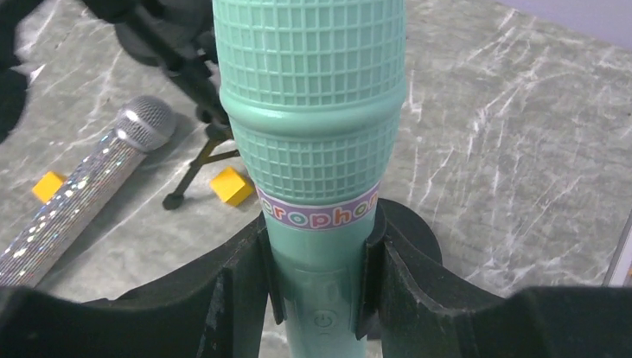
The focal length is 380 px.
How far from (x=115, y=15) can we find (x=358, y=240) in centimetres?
14.1

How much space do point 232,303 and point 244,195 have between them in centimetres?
26.6

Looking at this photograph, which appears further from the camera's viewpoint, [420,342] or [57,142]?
[57,142]

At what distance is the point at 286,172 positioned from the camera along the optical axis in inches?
3.49

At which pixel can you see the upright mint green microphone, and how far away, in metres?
[309,75], 0.074 metres

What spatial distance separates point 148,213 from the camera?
37.4 centimetres

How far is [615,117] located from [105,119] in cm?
50.4

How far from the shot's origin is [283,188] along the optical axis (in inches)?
3.64

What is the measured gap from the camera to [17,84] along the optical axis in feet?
0.494

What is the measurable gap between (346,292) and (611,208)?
0.311 meters

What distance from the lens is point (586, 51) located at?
34.4cm

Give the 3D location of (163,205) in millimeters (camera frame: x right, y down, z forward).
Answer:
(-143, 25, 362)

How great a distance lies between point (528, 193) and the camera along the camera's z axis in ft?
1.057

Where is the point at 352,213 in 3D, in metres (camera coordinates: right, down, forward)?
(0.010, 0.009, 0.099)

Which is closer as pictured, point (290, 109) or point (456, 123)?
point (290, 109)

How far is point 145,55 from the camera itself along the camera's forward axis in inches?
15.84

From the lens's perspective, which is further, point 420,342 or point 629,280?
point 629,280

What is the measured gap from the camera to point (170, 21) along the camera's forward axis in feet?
1.323
